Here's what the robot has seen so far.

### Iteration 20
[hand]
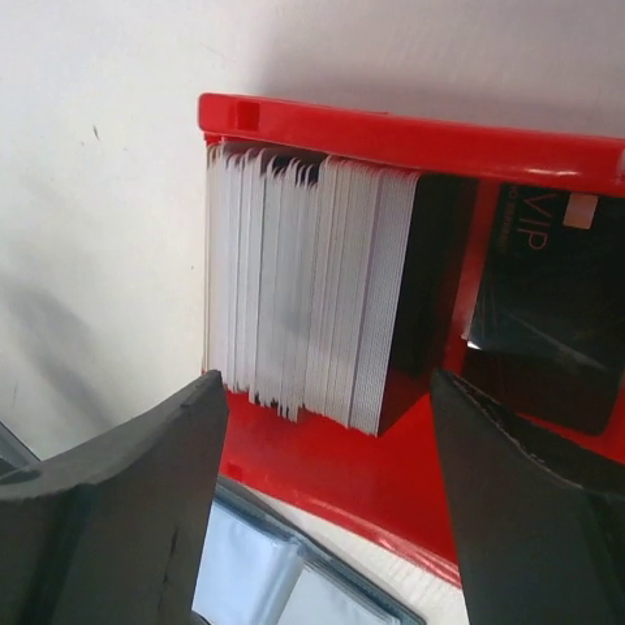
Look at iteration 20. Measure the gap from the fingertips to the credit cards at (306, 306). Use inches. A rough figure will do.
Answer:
1 inch
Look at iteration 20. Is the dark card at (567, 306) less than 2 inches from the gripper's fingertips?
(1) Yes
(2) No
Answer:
2

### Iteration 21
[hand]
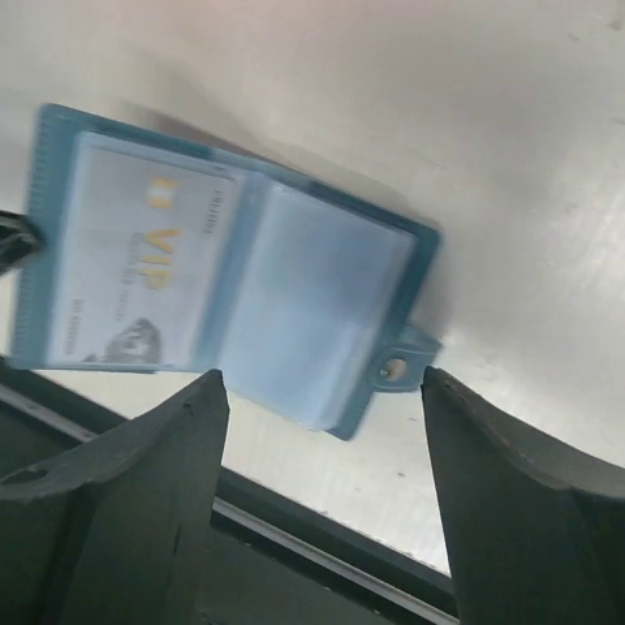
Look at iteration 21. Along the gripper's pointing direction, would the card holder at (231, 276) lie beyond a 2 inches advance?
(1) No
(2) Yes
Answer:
2
